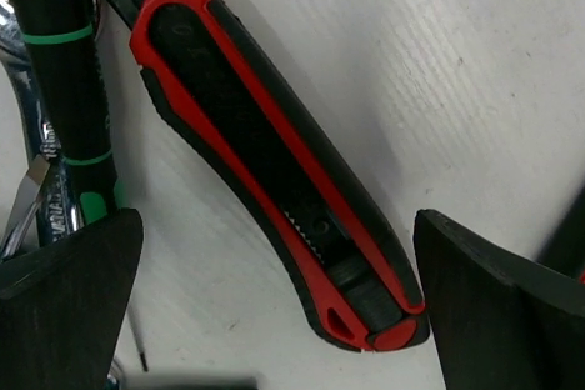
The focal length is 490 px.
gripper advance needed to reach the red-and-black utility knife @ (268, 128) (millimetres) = 12
